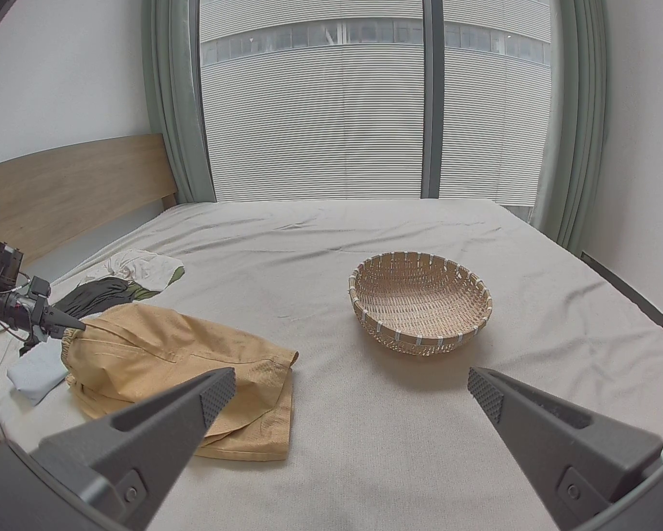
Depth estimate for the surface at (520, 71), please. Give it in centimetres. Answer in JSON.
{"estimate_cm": 91.4}
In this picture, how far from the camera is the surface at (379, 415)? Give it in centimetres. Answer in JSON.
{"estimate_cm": 31.9}
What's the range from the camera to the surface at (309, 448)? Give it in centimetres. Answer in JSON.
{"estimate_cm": 28.8}
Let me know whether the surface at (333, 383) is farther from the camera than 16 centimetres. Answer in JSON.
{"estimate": true}
